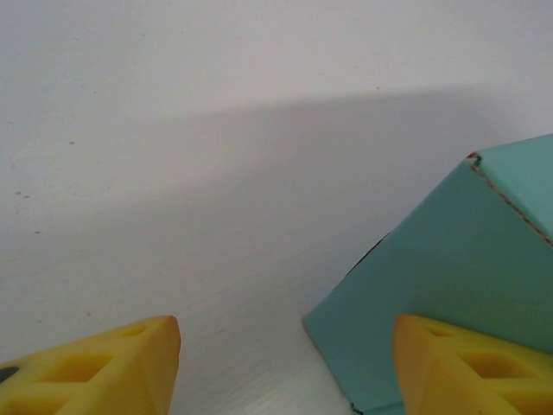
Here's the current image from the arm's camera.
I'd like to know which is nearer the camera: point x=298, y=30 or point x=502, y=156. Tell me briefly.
Closer: point x=502, y=156
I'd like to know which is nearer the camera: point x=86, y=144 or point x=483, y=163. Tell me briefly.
Closer: point x=483, y=163
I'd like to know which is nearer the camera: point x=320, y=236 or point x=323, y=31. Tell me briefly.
Closer: point x=320, y=236
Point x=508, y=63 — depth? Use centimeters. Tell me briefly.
About 32.2 cm.
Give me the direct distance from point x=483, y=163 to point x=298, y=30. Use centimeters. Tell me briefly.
I get 18.4 cm.
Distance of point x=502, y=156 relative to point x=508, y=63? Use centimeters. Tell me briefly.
Just about 33.5 cm.
